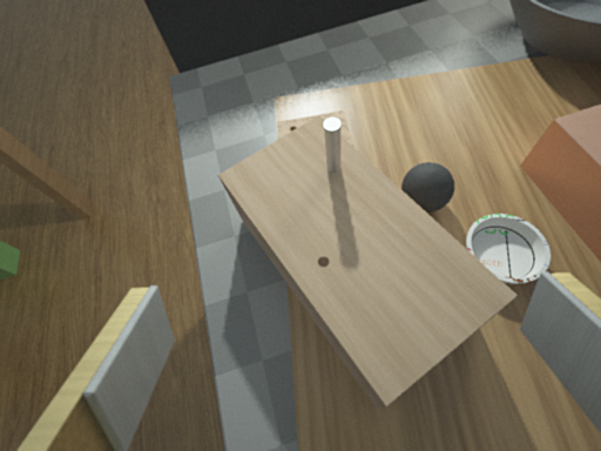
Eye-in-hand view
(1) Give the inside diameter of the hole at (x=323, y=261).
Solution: 0.8 centimeters.
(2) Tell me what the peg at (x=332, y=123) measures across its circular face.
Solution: 1.1 centimeters.
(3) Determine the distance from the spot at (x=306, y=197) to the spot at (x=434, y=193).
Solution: 10.6 centimeters.
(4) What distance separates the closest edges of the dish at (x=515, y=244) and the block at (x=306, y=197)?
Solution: 2.6 centimeters.
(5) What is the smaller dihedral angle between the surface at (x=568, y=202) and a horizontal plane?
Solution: 90 degrees.
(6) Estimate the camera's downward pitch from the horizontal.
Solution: 60 degrees.
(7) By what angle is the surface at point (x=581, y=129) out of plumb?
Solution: 90 degrees.
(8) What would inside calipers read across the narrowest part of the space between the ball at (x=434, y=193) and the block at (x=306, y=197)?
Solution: 2.4 centimeters.
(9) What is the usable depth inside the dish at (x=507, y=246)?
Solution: 1.3 centimeters.
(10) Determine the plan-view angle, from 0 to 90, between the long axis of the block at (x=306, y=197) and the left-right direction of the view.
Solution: 55 degrees.
